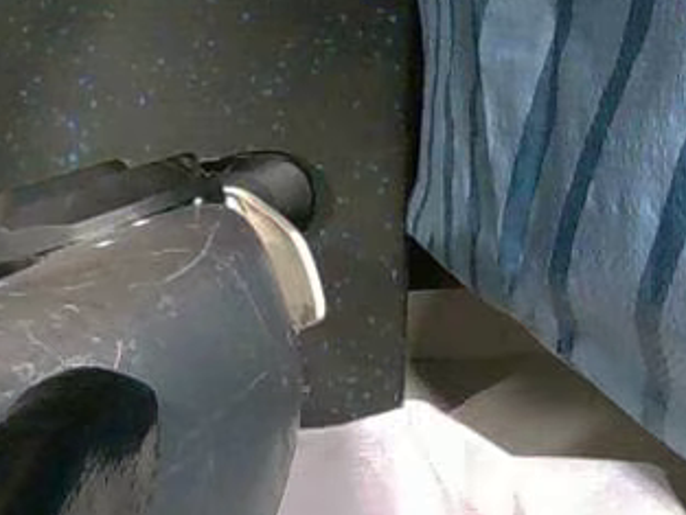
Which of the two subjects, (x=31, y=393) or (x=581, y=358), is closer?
(x=31, y=393)

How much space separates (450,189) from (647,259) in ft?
0.661

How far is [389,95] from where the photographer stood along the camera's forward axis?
61.9 centimetres

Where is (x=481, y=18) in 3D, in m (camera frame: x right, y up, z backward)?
(0.054, 0.093, -0.358)

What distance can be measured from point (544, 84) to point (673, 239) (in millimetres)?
99

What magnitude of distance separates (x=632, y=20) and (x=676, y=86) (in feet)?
0.107

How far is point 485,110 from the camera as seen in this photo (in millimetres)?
366

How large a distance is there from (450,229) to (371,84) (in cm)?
18.3

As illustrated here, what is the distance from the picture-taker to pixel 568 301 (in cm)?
32.5

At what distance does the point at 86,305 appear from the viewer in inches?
5.69

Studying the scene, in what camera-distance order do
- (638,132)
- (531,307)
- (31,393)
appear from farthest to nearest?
(531,307) → (638,132) → (31,393)

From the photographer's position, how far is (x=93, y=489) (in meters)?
0.076

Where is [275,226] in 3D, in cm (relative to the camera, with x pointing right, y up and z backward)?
(-2.2, 0.9, -28.1)

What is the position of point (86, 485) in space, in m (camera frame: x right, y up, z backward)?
(-0.022, -0.020, -0.075)

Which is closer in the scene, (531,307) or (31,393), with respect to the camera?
(31,393)

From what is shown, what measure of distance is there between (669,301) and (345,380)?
1.413 feet

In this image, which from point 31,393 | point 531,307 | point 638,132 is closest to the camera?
point 31,393

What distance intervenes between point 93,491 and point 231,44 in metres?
0.558

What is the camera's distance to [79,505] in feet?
0.239

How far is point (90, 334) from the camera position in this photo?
5.28 inches

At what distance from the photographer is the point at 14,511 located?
0.066 m

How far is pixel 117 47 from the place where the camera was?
0.604m
